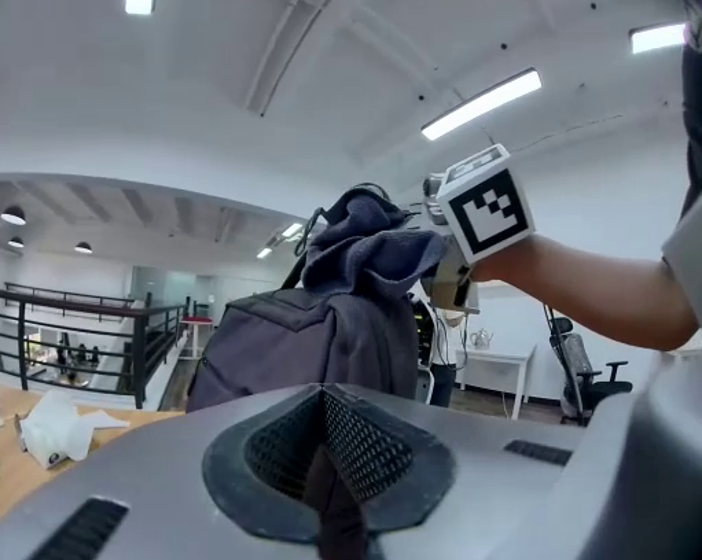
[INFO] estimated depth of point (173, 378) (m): 2.09
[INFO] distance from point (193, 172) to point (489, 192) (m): 2.41
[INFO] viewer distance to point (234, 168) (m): 1.85
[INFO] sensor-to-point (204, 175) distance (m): 1.64
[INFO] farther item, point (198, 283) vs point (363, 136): point (198, 283)
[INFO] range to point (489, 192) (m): 0.14
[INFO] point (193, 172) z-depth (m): 1.57
